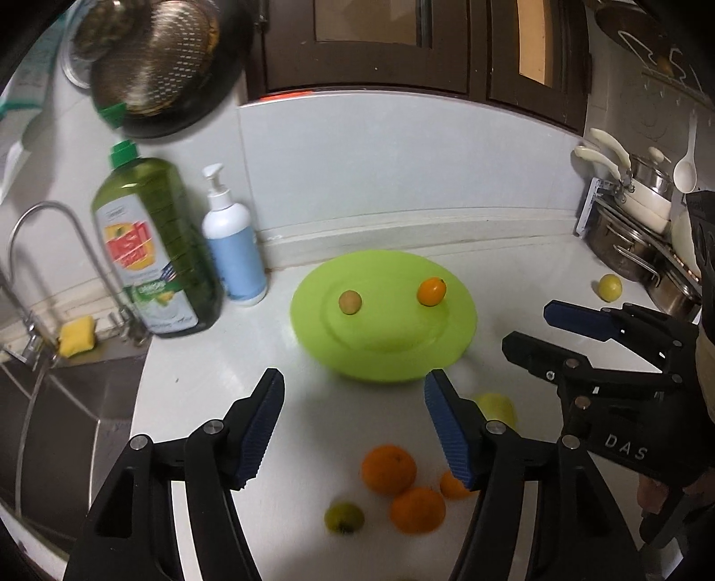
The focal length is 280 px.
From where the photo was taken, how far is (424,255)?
43.4 centimetres

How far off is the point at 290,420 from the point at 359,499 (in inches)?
3.86

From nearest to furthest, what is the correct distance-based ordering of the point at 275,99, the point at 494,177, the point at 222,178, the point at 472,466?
the point at 472,466 → the point at 275,99 → the point at 222,178 → the point at 494,177

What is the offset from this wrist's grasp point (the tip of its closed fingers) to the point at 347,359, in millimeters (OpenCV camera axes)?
(-7, 21, 142)

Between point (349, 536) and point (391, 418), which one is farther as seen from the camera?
point (391, 418)

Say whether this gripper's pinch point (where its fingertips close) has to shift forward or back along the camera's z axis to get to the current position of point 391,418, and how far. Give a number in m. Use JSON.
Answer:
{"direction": "forward", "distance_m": 0.108}

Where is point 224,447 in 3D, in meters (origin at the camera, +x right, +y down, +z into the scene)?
(-0.039, 0.043, 0.068)

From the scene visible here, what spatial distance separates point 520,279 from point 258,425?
17.36 inches

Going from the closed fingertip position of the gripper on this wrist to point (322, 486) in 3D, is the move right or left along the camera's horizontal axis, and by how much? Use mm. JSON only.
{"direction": "left", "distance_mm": 26}

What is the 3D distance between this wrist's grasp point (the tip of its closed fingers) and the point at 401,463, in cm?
10.1

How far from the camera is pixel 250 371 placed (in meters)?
0.278

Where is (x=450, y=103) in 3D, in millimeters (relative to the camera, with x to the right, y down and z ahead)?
(140, -293, 306)

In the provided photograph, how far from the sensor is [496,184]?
0.418 m

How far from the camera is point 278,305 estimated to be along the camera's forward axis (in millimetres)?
355

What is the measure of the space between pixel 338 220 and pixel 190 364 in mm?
289

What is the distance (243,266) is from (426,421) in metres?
0.264

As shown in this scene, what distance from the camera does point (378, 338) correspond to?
0.305m

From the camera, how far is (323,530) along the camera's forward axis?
0.529 ft

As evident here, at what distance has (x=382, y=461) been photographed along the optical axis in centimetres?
17.7

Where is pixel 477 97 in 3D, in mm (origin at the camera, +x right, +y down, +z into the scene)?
(223, -373, 355)

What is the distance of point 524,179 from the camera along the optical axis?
0.419 metres

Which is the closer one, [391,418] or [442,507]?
[442,507]

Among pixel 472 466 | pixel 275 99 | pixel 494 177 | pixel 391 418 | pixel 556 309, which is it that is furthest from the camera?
pixel 494 177

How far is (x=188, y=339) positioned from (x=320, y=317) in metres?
0.180

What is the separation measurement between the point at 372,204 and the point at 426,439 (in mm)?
329

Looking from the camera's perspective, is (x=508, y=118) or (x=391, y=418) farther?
(x=508, y=118)

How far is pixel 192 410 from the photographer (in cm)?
23.8
